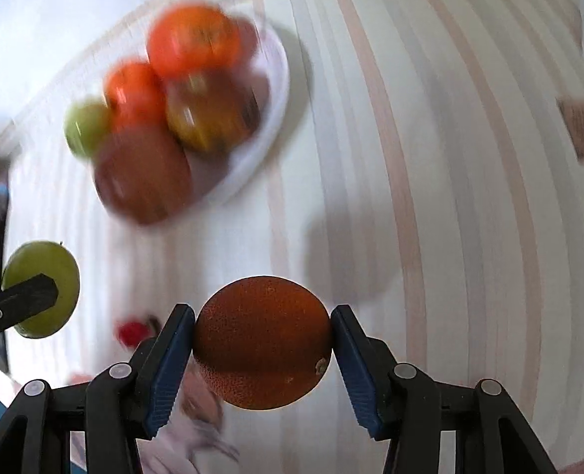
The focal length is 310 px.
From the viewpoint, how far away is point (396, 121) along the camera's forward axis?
19.6 centimetres

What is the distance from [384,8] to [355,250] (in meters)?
0.21

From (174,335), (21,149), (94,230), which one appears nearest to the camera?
(174,335)

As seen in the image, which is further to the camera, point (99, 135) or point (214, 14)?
point (99, 135)

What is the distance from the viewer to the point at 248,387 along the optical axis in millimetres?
98

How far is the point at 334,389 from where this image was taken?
0.19 meters

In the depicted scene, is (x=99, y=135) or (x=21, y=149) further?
(x=21, y=149)

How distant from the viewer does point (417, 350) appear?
0.17 meters

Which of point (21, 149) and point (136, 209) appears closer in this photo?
point (136, 209)

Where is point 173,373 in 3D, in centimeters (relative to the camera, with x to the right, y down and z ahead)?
(-3.5, 4.2, 8.3)

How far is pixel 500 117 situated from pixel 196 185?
0.738 ft

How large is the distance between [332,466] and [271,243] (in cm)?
17.4

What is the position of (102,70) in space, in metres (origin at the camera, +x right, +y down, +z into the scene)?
(-0.260, -0.236, 0.325)

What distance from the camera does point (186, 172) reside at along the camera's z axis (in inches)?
7.56

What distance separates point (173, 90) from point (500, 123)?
23.4cm

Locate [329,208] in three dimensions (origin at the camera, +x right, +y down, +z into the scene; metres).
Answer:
(0.025, -0.019, 0.205)

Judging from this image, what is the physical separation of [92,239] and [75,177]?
10.3 centimetres

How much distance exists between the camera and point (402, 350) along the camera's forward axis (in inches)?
6.96

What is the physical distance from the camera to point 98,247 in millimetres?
279

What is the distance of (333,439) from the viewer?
0.18m

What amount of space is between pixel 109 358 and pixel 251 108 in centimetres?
27.4

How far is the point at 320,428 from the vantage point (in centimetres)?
18.6

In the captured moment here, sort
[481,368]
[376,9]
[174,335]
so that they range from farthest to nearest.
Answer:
[376,9], [481,368], [174,335]
